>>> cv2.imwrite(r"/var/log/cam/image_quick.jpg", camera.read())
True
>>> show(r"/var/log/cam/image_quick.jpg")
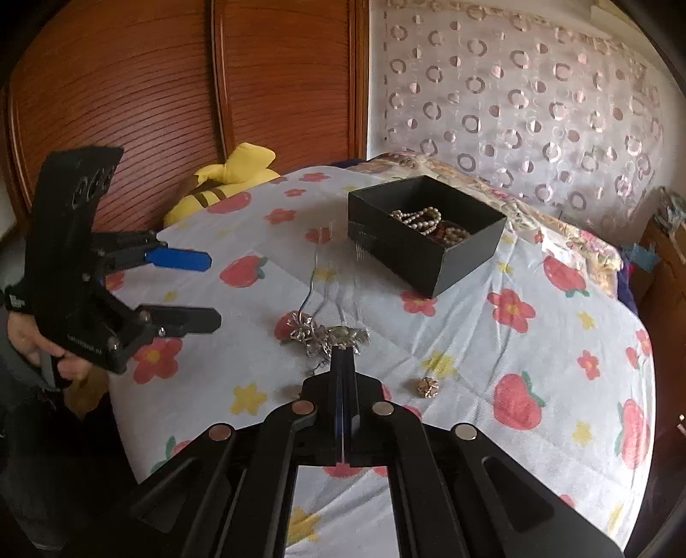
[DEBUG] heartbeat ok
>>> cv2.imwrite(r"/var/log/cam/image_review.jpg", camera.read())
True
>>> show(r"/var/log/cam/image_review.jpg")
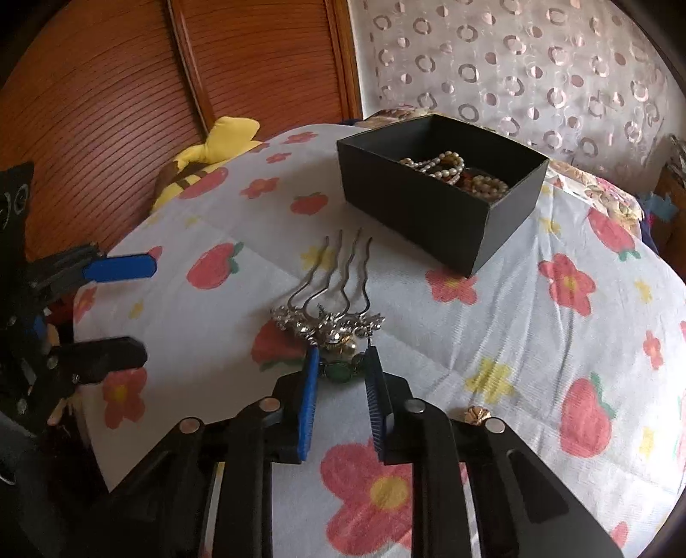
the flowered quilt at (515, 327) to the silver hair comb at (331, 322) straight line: 11 cm
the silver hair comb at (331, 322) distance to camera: 14 cm
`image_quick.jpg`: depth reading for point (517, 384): 16 cm
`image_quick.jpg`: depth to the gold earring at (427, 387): 17 cm
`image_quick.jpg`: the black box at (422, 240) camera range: 20 cm
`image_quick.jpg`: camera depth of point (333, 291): 24 cm
